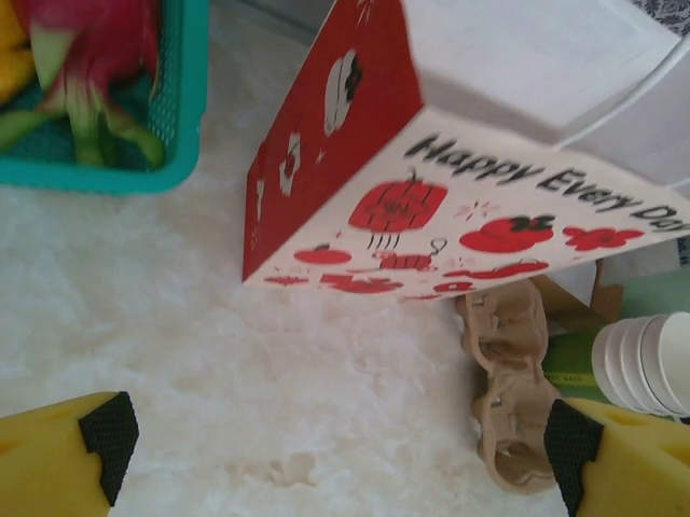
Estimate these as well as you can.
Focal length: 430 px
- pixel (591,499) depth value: 80 millimeters
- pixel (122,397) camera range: 91 millimeters
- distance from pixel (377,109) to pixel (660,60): 219 millimeters
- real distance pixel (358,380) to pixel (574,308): 266 millimeters
